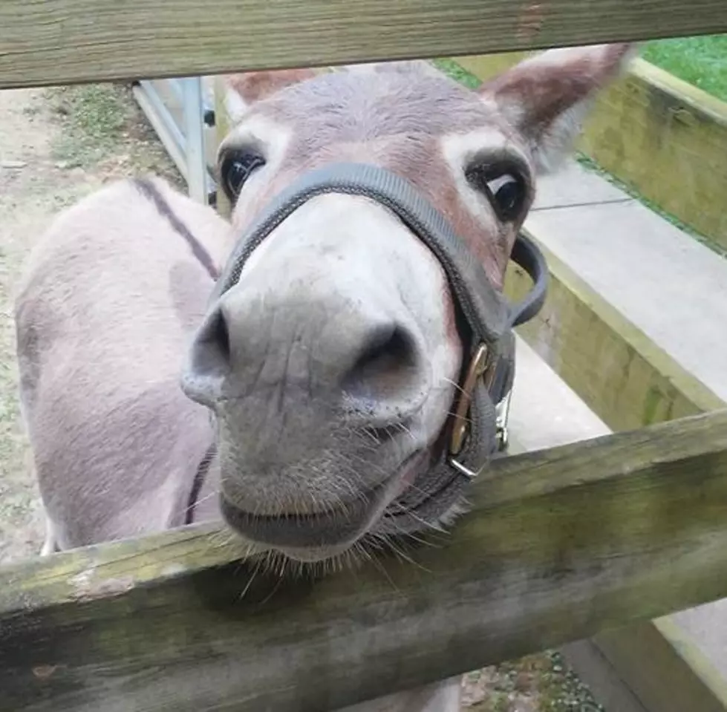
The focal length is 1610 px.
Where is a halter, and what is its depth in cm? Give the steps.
Location: (472, 306)
Edge pixels: (350, 163), (493, 454)
Span in pixels = sqrt((493 - 350)**2 + (454 - 163)**2) = 324 px
Physical span ~ 20.0 cm
Distance from the camera = focal length * physical span / span in pixels = 1610 * 20.0 / 324 = 99.4 cm
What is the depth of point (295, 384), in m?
0.851
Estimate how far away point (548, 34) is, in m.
0.905
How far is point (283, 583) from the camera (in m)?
0.914
